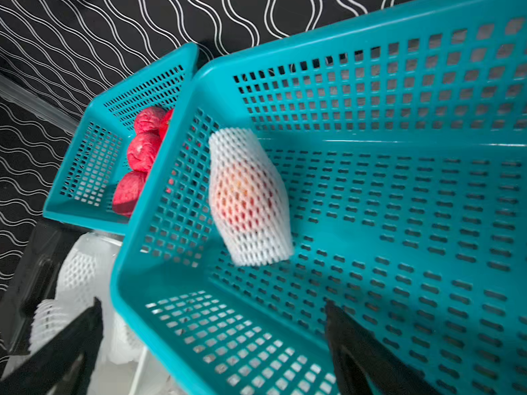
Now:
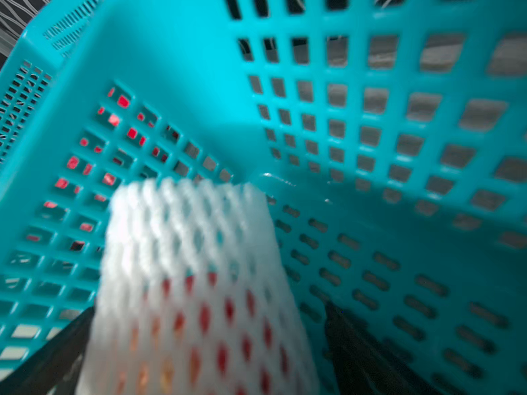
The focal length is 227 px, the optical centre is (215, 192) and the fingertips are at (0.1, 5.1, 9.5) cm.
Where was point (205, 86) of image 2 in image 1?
[225, 107]
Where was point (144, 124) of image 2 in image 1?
[207, 122]
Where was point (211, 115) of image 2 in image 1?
[228, 118]
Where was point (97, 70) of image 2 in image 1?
[193, 104]
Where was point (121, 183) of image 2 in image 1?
[201, 144]
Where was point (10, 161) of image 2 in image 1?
[170, 138]
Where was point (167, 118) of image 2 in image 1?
[214, 119]
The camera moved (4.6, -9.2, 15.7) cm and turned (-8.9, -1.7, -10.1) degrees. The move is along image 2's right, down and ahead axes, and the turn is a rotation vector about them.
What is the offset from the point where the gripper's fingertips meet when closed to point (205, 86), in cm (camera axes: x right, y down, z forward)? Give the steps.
Same point in image 1: (225, 107)
Lens distortion: small, but non-square pixels can throw off triangulation
Depth ≈ 10.3 cm
Right of the camera ≈ -0.4 cm
Down from the camera ≈ -4.5 cm
From the fingertips = (right, down, depth) - fingertips = (-0.4, -4.5, 10.3) - (0.1, 5.1, 9.5) = (-0.5, -9.6, 0.8) cm
Between the fingers? no
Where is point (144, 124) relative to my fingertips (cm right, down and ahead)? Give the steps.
Same point in image 1: (207, 122)
Lens distortion: small
With the camera's turn undone = (207, 122) rotated by (8.9, 1.7, 10.1) degrees = (230, 82)
Disparity in x = 230 - 144 = 86 px
Pixels from centre = 230 - 215 = 15 px
Depth = (focal length · move right - pixels from centre · move ahead) / disparity = (227 · 4.6 - 15 · 15.7) / 86 = (1044.2 - 235.5) / 86 = 808.7 / 86 = 9.4 cm
Right of the camera ≈ -2.9 cm
Down from the camera ≈ -2.6 cm
From the fingertips = (right, down, depth) - fingertips = (-2.9, -2.6, 9.4) - (0.1, 5.1, 9.5) = (-3.0, -7.7, -0.1) cm
Between the fingers? no
